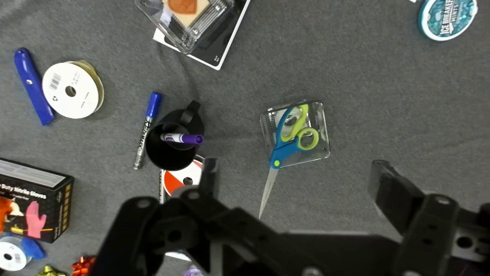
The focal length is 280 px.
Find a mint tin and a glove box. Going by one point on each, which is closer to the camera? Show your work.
Mint tin: pixel (446, 19), depth ~ 44.3 cm
Glove box: pixel (57, 207), depth ~ 54.4 cm
Comparison: 44.3 < 54.4
Closer to the camera: mint tin
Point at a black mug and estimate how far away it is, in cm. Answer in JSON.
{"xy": [169, 155], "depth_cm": 46.7}
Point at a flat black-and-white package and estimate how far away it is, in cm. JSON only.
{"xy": [209, 54], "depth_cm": 46.9}
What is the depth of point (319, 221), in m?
0.599
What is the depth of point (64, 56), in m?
0.493
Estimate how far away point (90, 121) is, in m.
0.532
